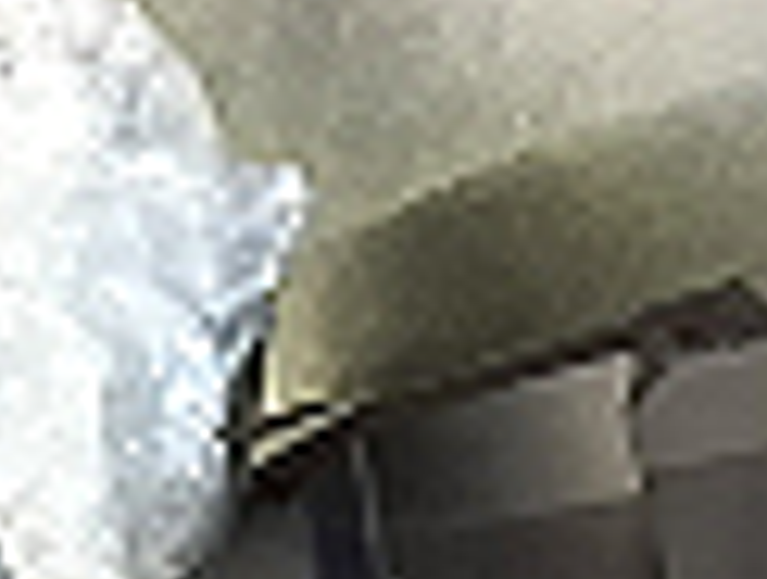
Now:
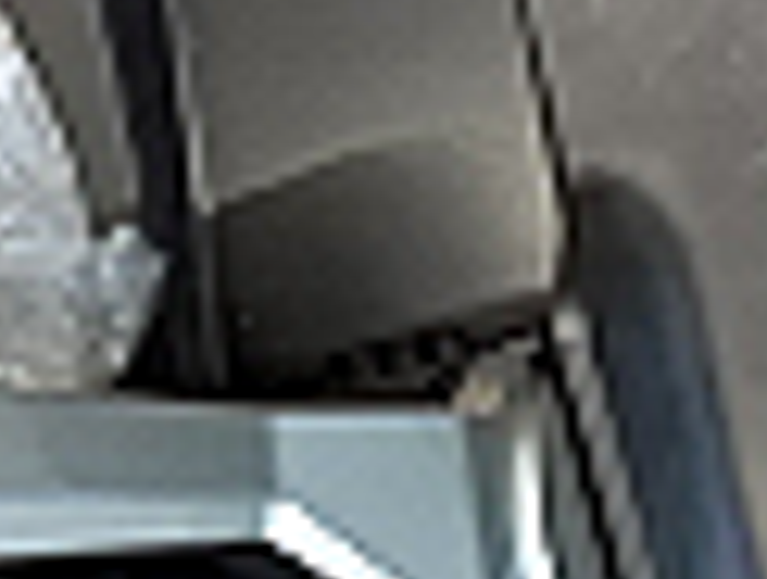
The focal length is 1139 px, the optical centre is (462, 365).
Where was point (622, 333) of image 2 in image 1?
out of view
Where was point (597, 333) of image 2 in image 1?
out of view
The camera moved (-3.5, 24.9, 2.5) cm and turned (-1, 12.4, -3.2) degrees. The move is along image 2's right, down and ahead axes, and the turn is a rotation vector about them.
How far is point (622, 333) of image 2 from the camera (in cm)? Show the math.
In image 1: out of view, so can't triangulate
Estimated depth ≈ 37.5 cm
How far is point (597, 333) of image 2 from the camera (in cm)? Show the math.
In image 1: out of view, so can't triangulate
Estimated depth ≈ 36.8 cm
